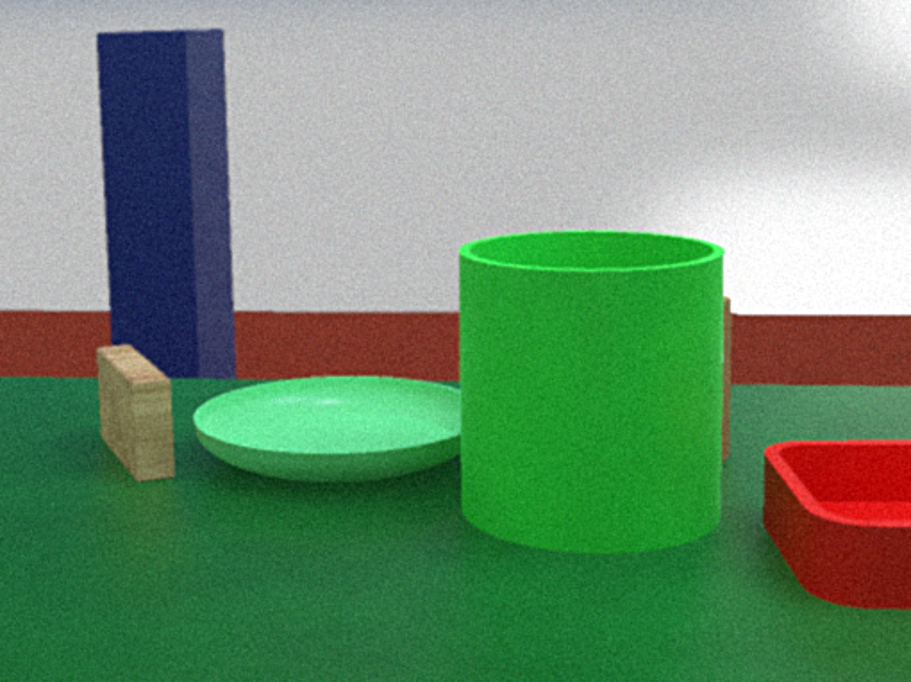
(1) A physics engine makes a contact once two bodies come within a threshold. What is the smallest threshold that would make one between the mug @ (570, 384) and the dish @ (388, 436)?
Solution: 1.0 cm.
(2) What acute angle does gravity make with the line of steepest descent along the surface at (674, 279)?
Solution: 0°.
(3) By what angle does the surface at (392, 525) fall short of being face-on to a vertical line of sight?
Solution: 0°.
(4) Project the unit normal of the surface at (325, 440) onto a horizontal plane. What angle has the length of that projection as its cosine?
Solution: 90°.
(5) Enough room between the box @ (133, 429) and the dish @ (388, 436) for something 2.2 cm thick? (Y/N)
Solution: N.
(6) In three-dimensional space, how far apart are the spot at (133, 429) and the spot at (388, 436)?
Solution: 9.6 cm.
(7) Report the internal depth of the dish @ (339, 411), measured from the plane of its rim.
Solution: 1.2 cm.
